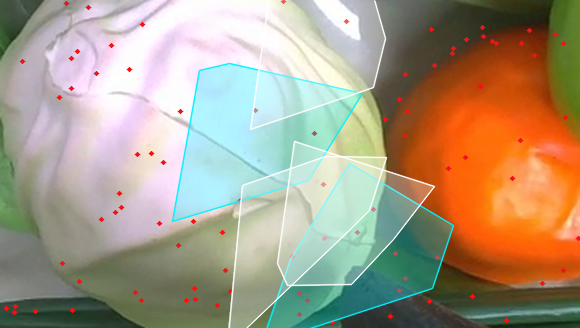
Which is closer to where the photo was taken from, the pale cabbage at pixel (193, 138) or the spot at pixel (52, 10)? The pale cabbage at pixel (193, 138).
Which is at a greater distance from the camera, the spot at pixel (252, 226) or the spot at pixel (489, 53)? The spot at pixel (489, 53).
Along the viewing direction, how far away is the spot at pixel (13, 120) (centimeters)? Approx. 14.5 cm.
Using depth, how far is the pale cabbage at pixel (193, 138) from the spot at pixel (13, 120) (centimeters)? Approx. 4.5 cm.
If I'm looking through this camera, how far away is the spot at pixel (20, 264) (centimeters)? Approx. 22.2 cm.
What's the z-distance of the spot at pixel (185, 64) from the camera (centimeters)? Approx. 13.3 cm.
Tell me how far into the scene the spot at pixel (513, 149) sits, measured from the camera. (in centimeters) Approx. 19.8 cm.
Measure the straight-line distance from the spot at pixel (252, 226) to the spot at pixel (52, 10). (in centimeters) Approx. 6.9 cm.
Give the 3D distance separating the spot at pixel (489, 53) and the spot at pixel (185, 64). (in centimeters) Approx. 10.8 cm.
